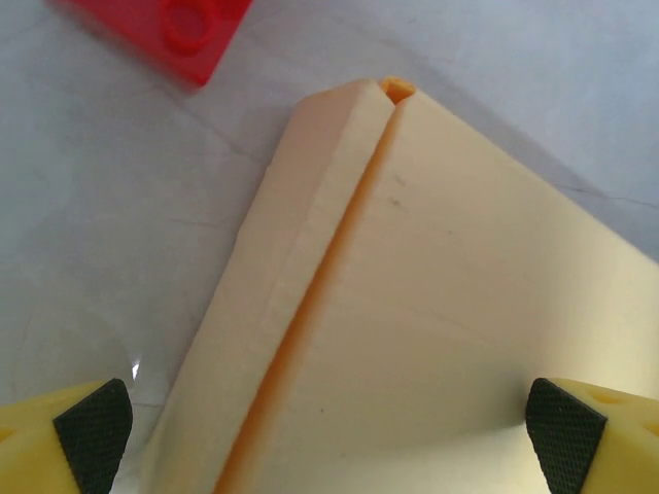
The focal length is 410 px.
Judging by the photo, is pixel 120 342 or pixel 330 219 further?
pixel 120 342

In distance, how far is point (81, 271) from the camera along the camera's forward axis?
9.0cm

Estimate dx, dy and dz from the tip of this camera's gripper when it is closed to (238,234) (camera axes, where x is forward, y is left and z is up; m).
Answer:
(0.010, 0.022, 0.039)

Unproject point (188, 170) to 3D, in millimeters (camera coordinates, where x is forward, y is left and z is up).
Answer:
(94, 31, 18)

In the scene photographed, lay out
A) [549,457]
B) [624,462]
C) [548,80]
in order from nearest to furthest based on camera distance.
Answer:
[624,462] < [549,457] < [548,80]

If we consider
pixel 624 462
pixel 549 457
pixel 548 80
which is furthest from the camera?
pixel 548 80

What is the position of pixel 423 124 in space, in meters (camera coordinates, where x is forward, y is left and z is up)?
(0.077, -0.019, 0.024)

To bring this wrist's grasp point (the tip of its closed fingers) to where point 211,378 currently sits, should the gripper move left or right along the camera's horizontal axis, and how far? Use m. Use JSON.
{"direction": "left", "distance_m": 0.024}

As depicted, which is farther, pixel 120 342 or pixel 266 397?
pixel 120 342

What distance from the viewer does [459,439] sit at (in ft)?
0.30

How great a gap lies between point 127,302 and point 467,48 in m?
0.12

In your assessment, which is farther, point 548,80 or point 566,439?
point 548,80

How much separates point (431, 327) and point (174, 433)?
0.06 meters

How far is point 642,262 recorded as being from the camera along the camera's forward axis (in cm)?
11.5

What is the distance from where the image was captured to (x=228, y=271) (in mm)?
99

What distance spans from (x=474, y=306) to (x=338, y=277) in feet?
0.11

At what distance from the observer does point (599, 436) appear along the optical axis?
0.07m

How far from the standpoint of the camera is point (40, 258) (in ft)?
0.28

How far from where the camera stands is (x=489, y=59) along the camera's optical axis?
12.0cm

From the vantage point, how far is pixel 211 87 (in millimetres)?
92

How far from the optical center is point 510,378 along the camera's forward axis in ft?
0.31

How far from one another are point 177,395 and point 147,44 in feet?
0.25

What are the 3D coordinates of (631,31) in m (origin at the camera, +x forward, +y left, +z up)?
(0.140, -0.107, 0.076)

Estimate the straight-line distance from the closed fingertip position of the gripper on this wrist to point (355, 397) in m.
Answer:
0.02

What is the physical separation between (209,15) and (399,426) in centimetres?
8.6

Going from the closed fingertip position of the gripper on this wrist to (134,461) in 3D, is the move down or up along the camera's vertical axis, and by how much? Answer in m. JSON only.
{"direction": "down", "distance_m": 0.022}

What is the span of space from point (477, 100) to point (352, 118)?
0.07m
